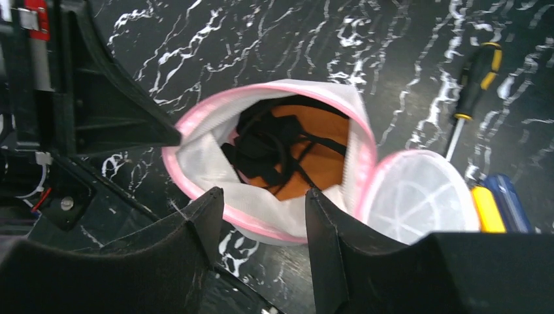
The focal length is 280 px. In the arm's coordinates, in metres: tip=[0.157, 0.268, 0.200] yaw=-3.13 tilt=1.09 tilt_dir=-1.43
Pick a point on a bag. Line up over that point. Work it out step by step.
Bag: pixel (268, 218)
Going straight down, the gripper lands at: (295, 203)
Error right in the image ≈ -0.025 m
Error up in the image ≈ -0.013 m
Image right, in the arm's axes = (cos(yaw), sin(yaw)) = (cos(-3.13), sin(-3.13)) = (-1.000, -0.012)
Image up, in the arm's axes = (-sin(yaw), cos(yaw)) = (0.012, -1.000)
Move = error right · image right + error up · image up = -0.025 · (-1.000, -0.012) + (-0.013) · (0.012, -1.000) = (0.025, 0.013) m
Goal = tip + move = (0.157, 0.268) + (0.025, 0.013) = (0.182, 0.281) m
Length of the move = √(0.025² + 0.013²) = 0.028 m
Lined up before moving (within 0.02 m)? 0.028 ≥ 0.02, so no
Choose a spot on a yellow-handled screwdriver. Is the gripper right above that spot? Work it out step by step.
Yellow-handled screwdriver: pixel (481, 67)
Going straight down, the gripper lands at: (295, 203)
Error right in the image ≈ 0.193 m
Error up in the image ≈ 0.142 m
Image right, in the arm's axes = (cos(yaw), sin(yaw)) = (cos(-3.13), sin(-3.13)) = (-1.000, -0.012)
Image up, in the arm's axes = (-sin(yaw), cos(yaw)) = (0.012, -1.000)
Move = error right · image right + error up · image up = 0.193 · (-1.000, -0.012) + 0.142 · (0.012, -1.000) = (-0.191, -0.144) m
Goal = tip + move = (0.157, 0.268) + (-0.191, -0.144) = (-0.034, 0.124) m
Length of the move = √((-0.191)² + (-0.144)²) = 0.239 m
Lined up (within 0.02 m)? 0.239 ≥ 0.02, so no
